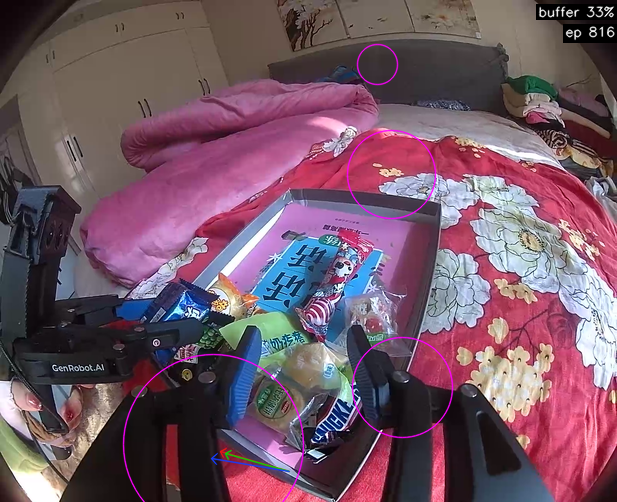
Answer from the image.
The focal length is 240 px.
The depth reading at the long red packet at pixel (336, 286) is 7.7 inches.
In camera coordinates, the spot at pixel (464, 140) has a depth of 16.9 inches.
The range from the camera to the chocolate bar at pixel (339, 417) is 5.0 inches.
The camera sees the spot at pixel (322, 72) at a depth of 60.8 inches.
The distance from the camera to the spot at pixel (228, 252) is 11.0 inches.
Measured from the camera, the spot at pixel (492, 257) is 7.8 inches away.
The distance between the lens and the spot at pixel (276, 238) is 12.3 inches.
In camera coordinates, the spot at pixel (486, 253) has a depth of 8.1 inches.
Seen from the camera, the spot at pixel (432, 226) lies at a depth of 9.8 inches.
